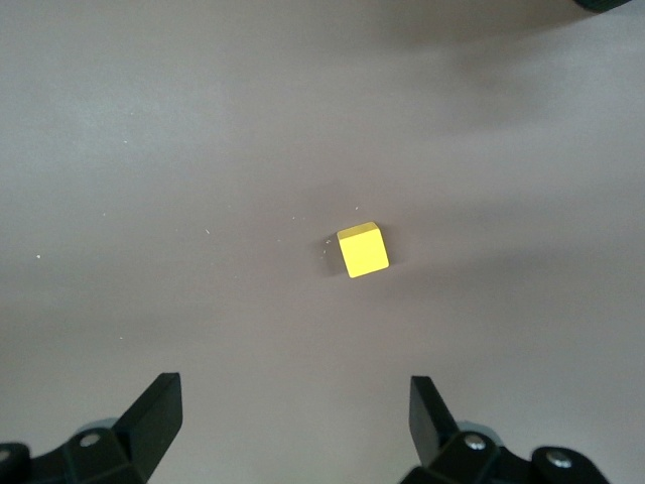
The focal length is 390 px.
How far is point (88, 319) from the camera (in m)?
0.518
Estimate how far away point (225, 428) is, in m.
0.566
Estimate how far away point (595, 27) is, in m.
0.450
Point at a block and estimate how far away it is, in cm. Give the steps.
Position in the image: (362, 251)
Opposite edges: (341, 255), (384, 243)
Apparent size = sqrt((384 - 341)^2 + (255 - 243)^2) = 45 px
True size: about 5.2 cm
Depth = focal length * true size / apparent size = 390 * 5.2 / 45 = 45.1 cm
